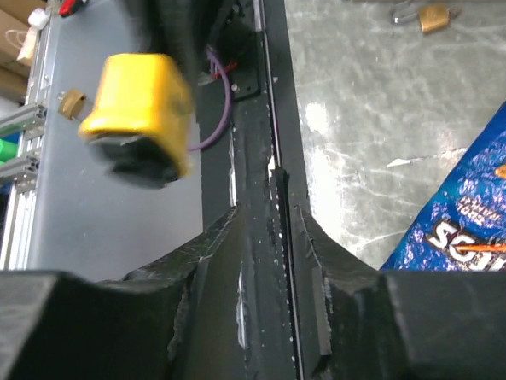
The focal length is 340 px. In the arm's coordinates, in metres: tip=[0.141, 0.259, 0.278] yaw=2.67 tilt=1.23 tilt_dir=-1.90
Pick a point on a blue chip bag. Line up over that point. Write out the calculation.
Blue chip bag: pixel (482, 222)
Where the gripper would land: (365, 258)
Gap right in the picture ≈ 0.118 m
Gap up in the picture ≈ 0.028 m
Picture right, in the arm's axes = (cos(yaw), sin(yaw)) = (cos(2.67), sin(2.67)) = (-0.891, 0.454)
Picture up, in the arm's axes = (-sin(yaw), cos(yaw)) = (-0.454, -0.891)
Move = gap right · picture right + gap up · picture up = 0.118 · (-0.891, 0.454) + 0.028 · (-0.454, -0.891) = (-0.118, 0.029) m
Goal = tip + move = (0.141, 0.259) + (-0.118, 0.029) = (0.023, 0.288) m
Length of the move = √((-0.118)² + 0.029²) = 0.122 m
Lined up before the move (within 0.02 m)? 0.122 ≥ 0.02, so no
